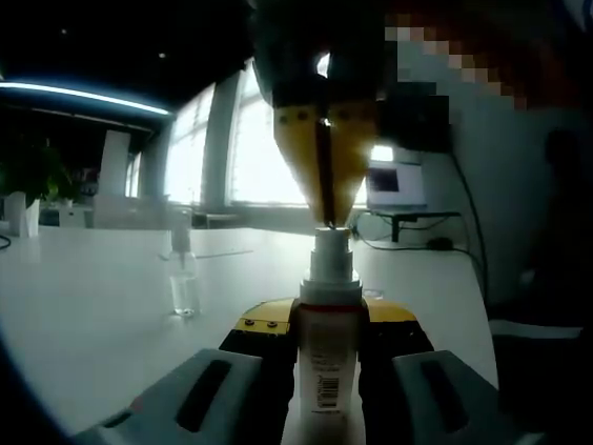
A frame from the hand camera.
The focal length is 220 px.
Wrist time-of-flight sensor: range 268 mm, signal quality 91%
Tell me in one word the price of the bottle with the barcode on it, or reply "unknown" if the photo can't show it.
Unknown
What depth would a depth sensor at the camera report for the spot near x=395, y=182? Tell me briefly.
It's roughly 974mm from the lens.
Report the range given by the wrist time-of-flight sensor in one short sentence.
The wrist time-of-flight sensor reads a range of 268 mm.
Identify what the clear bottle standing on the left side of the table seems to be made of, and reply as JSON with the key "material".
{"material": "plastic"}
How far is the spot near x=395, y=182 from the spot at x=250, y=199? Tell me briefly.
1449mm
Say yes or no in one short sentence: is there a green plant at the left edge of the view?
Yes, there is a green plant at the left edge.
